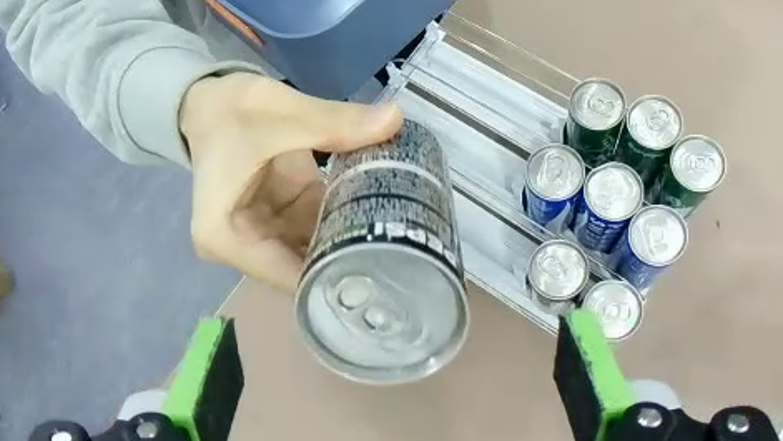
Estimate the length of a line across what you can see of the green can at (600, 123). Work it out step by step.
Physical size: about 4.9 cm
Edges: (566, 118), (621, 127)
Size in the image = sqrt((621 - 566)^2 + (127 - 118)^2) = 56 px
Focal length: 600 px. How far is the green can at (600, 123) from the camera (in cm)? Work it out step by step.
Depth = focal length * physical size / size in the image = 600 * 4.9 / 56 = 52.5 cm
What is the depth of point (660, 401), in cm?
10.0
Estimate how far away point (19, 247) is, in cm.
179.9
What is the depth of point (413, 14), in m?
0.445
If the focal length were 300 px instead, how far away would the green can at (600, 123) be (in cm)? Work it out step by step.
Depth = focal length * physical size / size in the image = 300 * 4.9 / 56 = 26.2 cm
